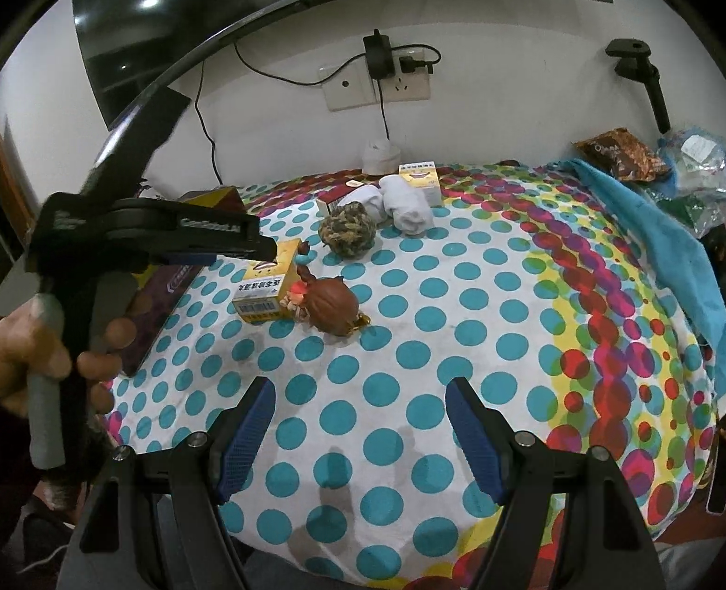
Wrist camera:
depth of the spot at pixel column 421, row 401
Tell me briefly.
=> The spot at pixel column 421, row 401 has a depth from the camera of 0.172 m.
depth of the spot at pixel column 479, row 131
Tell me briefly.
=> The spot at pixel column 479, row 131 has a depth from the camera of 0.377 m.
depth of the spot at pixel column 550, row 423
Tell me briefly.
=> The spot at pixel column 550, row 423 has a depth from the camera of 0.137 m.
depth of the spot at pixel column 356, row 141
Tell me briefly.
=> The spot at pixel column 356, row 141 has a depth from the camera of 0.447 m.
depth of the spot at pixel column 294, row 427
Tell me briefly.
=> The spot at pixel column 294, row 427 has a depth from the camera of 0.176 m.
